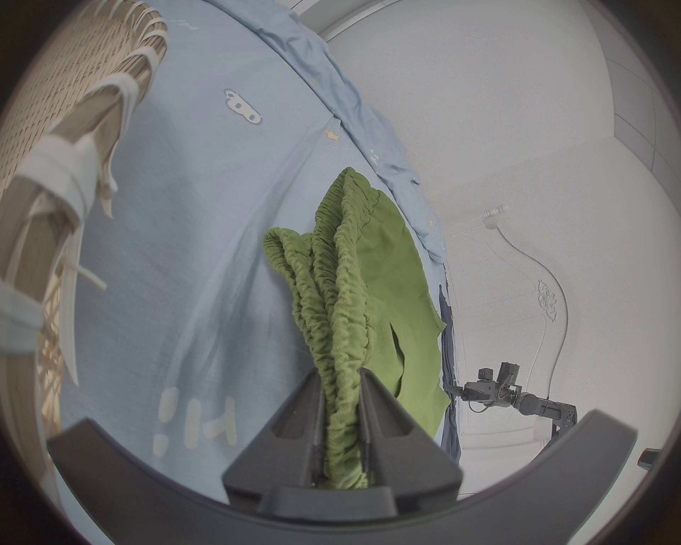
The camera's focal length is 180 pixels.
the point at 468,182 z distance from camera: 138.5 cm
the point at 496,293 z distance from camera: 83.3 cm
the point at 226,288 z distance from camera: 9.4 cm
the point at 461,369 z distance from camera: 78.1 cm
